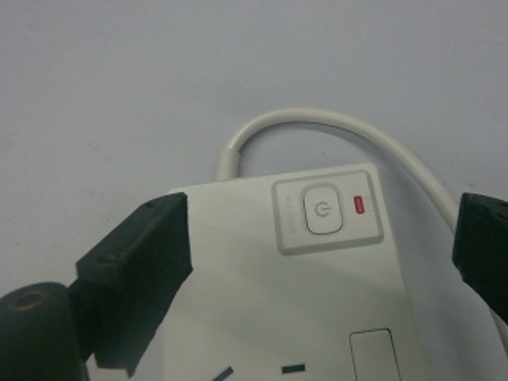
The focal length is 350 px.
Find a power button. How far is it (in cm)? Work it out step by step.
Location: (319, 211)
Opposite edges: (319, 186), (325, 233)
Size in pixels = sqrt((325 - 319)^2 + (233 - 186)^2) = 47 px
True size ≈ 1.8 cm
Depth = focal length * true size / size in pixels = 350 * 1.8 / 47 = 13.4 cm
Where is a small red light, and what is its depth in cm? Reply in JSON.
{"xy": [361, 207], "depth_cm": 12.7}
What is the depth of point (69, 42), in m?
0.200
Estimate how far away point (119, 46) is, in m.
0.197
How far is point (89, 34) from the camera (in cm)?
20.2
